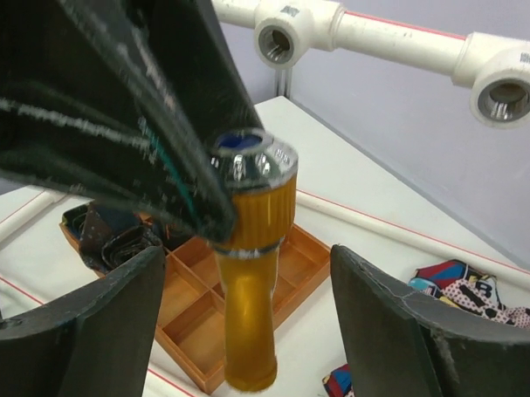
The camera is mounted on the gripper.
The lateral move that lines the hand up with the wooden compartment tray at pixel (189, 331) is 8 centimetres left.
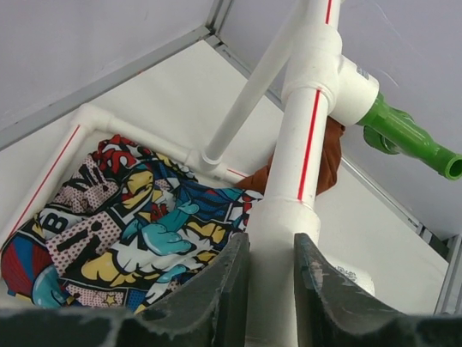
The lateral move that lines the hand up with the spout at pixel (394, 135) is 9 centimetres right.
